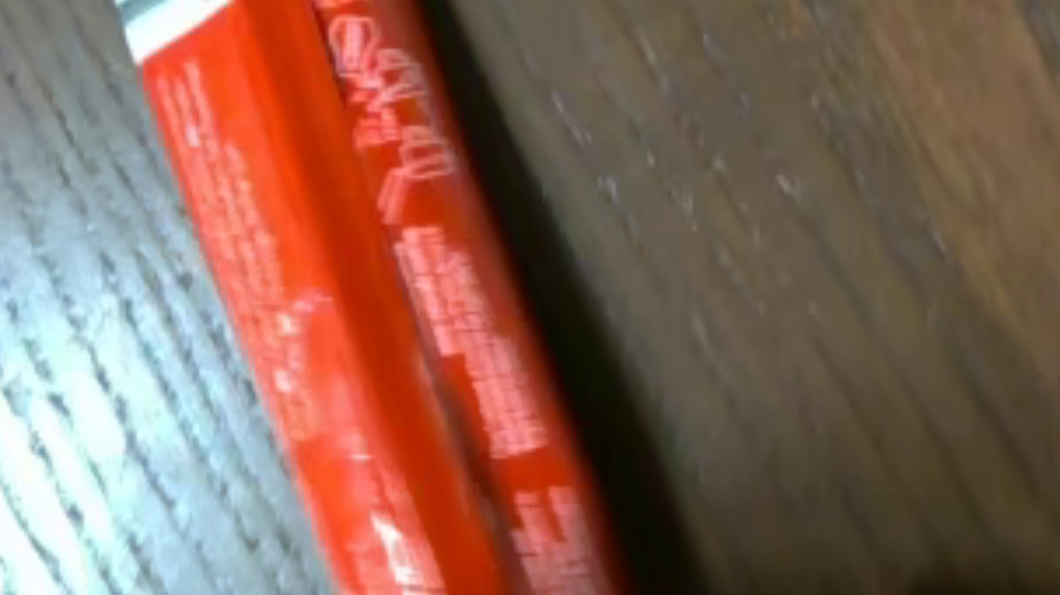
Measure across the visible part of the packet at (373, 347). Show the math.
Physical span ~ 2.6 cm
Endpoints: (261, 386), (519, 297)
Span in the image = sqrt((519 - 261)**2 + (386 - 297)**2) = 273 px
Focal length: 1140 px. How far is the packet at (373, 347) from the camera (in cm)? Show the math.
Distance = focal length * physical span / span in the image = 1140 * 2.6 / 273 = 10.9 cm
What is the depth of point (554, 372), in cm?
11.9
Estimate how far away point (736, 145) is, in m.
0.12
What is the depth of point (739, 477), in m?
0.12
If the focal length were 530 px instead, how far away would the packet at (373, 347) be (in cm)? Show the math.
Distance = focal length * physical span / span in the image = 530 * 2.6 / 273 = 5.0 cm
